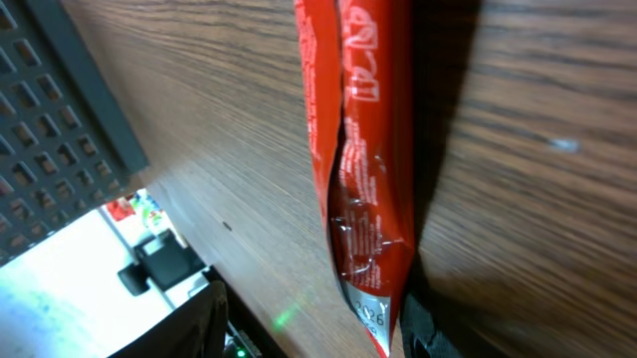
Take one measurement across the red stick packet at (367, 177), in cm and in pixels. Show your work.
True span ≈ 2.2 cm
Edge pixels: (314, 179), (412, 176)
Span in pixels = √((412 − 314)² + (179 − 176)²) = 98 px
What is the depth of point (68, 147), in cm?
36.9
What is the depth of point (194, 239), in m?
0.483
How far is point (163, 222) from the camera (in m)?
2.112
